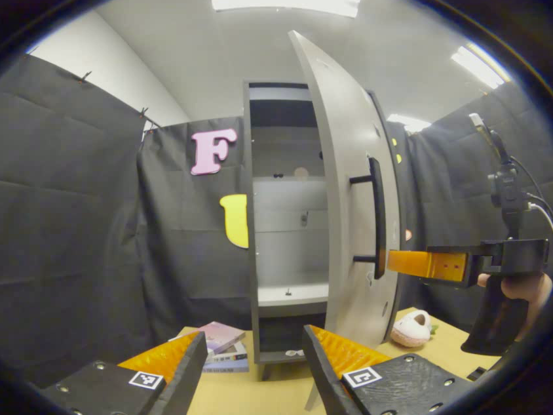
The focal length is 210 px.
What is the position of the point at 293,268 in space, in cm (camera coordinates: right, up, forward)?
(6.8, -25.2, 73.9)

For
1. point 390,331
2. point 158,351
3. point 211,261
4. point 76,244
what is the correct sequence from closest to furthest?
point 158,351 < point 390,331 < point 76,244 < point 211,261

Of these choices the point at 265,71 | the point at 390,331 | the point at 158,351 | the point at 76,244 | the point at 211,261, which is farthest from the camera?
the point at 265,71

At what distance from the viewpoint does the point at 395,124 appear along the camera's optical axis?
4.348 feet

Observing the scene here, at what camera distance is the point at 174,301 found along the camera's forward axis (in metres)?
0.969

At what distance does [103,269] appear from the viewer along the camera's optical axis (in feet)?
2.333

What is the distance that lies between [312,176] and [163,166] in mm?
908

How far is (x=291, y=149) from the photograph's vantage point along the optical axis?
31.99 inches

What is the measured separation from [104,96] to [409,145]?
6.753 ft

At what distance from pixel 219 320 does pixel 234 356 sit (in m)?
0.488

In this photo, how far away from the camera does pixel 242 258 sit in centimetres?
105.3

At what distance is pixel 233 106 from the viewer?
2.102 metres

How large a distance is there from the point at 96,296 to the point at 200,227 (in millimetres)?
713

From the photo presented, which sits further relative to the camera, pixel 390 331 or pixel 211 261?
pixel 211 261

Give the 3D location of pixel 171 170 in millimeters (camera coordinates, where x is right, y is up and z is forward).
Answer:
(-625, 269, 1141)

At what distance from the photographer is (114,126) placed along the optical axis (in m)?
0.875

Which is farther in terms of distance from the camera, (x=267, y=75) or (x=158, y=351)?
(x=267, y=75)

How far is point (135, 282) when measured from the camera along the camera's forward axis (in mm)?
911

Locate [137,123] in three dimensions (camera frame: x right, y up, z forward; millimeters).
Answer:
(-918, 685, 1101)

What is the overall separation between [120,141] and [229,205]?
819 millimetres

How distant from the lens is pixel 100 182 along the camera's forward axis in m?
0.780

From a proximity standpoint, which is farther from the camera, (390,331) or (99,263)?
(99,263)

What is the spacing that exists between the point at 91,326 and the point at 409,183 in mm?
2062
